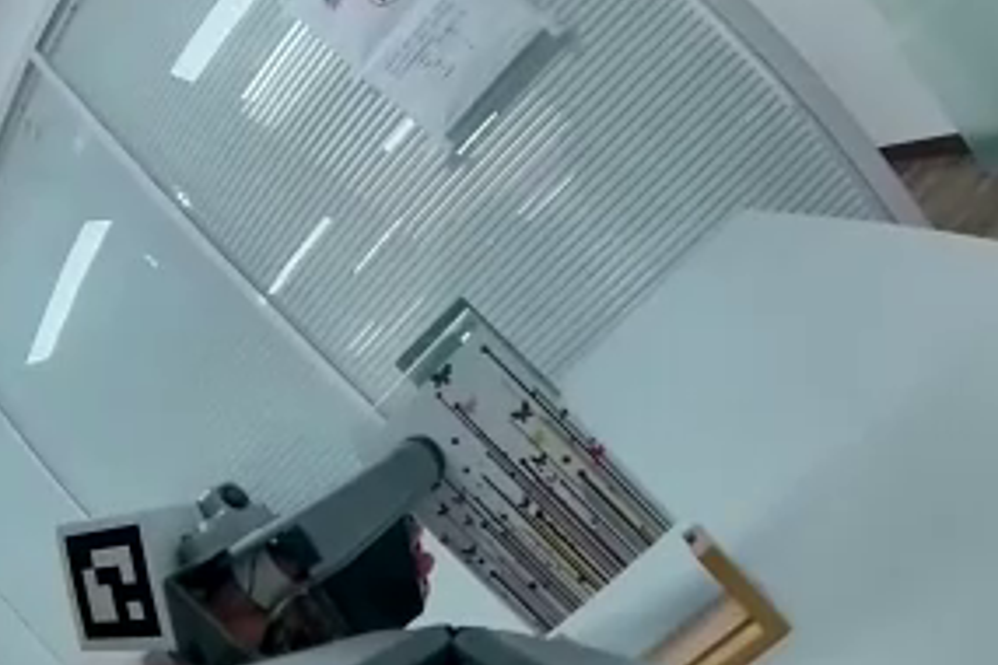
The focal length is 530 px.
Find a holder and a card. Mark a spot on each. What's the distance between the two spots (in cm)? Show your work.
Holder: pixel (733, 610), depth ≈ 23.3 cm
Card: pixel (534, 463), depth ≈ 24.7 cm
Gap in the image plane ≈ 12.4 cm
Depth gap = 24.7 - 23.3 = 1.4 cm
Straight-line distance = sqrt(gap in the image plane^2 + depth gap^2) = sqrt(12.4^2 + 1.4^2) = 12.5 cm
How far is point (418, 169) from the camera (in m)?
1.03
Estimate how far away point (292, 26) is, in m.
0.98
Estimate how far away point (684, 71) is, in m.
0.89
